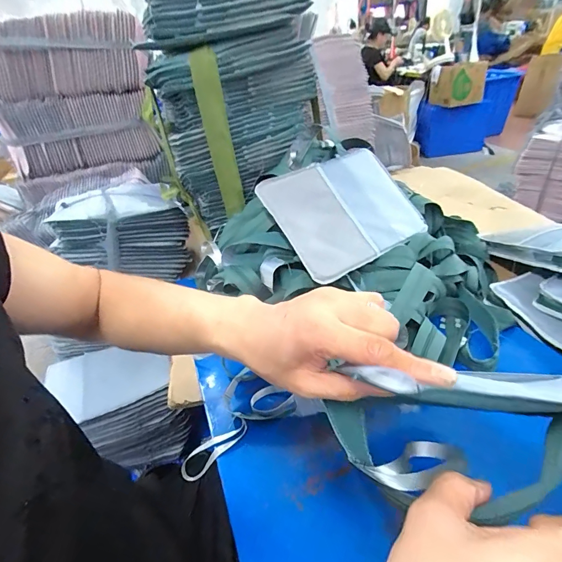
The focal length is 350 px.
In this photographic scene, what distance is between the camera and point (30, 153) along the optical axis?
112.9 centimetres

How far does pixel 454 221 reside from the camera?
0.918 metres

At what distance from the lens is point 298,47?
2.111ft

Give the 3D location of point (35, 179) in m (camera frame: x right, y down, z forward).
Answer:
(-0.801, -0.331, 1.153)

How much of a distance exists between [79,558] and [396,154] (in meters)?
1.531

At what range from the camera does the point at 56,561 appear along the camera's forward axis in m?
0.217

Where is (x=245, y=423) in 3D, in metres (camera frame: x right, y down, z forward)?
(-0.052, 0.207, 0.512)

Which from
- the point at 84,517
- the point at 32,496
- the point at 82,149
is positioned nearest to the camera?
the point at 32,496

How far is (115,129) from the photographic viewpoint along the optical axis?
1.175 m

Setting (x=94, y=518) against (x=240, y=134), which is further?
(x=240, y=134)

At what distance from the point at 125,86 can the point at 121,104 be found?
53 mm

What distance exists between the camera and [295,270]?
617 mm

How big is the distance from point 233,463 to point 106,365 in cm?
42.8

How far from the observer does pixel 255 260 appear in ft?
2.163

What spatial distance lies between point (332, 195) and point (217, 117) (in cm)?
25.8

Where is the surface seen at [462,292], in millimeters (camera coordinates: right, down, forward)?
(343, 21, 668)

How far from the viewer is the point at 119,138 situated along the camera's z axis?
1191 millimetres

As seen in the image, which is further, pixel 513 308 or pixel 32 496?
pixel 513 308

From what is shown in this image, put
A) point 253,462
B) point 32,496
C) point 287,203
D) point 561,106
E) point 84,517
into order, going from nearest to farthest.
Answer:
point 32,496
point 84,517
point 253,462
point 287,203
point 561,106

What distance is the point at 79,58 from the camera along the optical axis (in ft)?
3.478

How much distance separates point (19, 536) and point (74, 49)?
1270 millimetres

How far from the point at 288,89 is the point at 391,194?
0.293m

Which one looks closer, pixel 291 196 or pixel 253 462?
pixel 253 462
